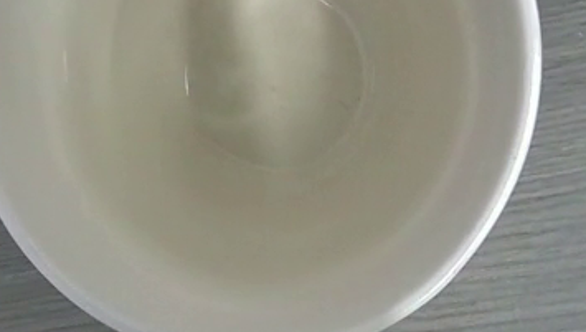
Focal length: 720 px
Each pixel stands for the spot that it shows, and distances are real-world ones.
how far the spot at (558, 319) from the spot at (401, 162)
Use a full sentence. The estimated distance from the spot at (401, 162) to the spot at (558, 319) is 5.3 inches.
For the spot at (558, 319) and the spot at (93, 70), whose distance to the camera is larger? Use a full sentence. From the camera's viewpoint, the farther of the spot at (558, 319) and the spot at (93, 70) is the spot at (558, 319).
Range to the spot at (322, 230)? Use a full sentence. The spot at (322, 230) appears at a camera distance of 4.7 inches.
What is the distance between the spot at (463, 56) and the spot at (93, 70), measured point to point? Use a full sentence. Taking depth into account, the spot at (463, 56) and the spot at (93, 70) are 2.3 inches apart.
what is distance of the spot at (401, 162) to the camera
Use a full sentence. Measured from the camera, the spot at (401, 162) is 4.7 inches away.
